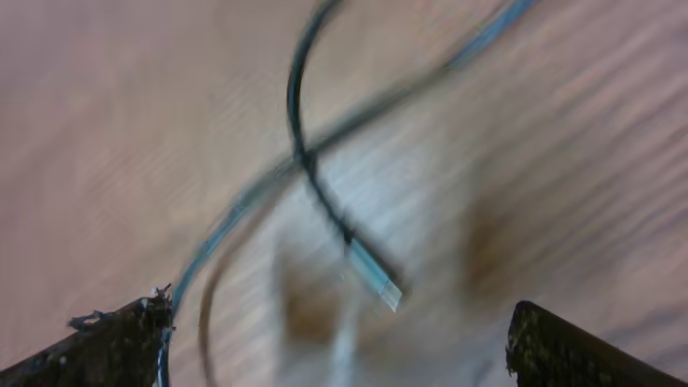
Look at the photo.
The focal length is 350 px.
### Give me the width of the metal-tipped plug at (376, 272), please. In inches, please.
0.4 inches

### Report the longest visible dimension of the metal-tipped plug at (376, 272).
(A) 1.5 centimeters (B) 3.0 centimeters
B

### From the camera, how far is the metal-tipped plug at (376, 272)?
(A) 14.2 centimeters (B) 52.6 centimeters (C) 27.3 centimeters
A

